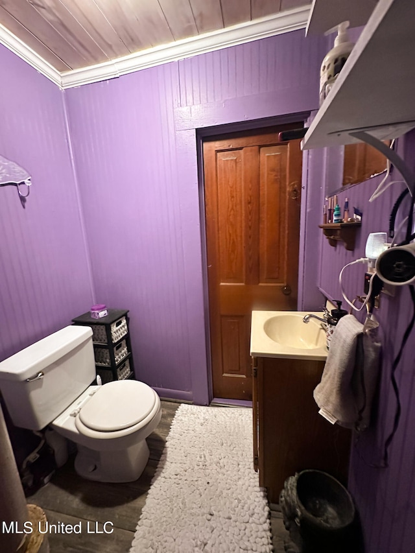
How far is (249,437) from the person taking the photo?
1499mm

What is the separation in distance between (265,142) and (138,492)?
7.13ft

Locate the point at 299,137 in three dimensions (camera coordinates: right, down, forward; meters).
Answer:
(0.36, -0.53, 0.87)

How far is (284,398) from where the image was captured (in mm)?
1051

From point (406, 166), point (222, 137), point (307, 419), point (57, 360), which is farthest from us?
point (222, 137)

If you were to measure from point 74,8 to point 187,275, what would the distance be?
1485mm

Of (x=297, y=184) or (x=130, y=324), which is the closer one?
(x=297, y=184)

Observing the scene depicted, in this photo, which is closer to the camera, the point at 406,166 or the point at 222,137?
the point at 406,166

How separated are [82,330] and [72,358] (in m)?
0.17

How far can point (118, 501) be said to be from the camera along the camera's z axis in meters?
1.18

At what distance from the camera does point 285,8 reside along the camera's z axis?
118cm

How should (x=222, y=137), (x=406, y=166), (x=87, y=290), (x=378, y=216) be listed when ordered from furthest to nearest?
(x=87, y=290) → (x=222, y=137) → (x=378, y=216) → (x=406, y=166)

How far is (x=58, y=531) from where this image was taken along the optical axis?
108 cm

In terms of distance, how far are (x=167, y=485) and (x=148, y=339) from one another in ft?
2.98

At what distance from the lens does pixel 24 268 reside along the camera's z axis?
4.40ft

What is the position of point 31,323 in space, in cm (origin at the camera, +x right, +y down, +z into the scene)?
(-106, 28, 137)

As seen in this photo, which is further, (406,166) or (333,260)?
(333,260)

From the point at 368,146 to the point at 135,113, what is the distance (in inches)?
55.9

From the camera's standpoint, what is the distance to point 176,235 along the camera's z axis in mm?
1615

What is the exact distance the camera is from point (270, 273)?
1.61m

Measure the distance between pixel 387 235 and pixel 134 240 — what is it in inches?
58.8

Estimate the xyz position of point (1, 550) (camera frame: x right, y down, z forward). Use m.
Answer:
(-0.60, 0.80, 0.66)

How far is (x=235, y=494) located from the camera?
3.86 ft
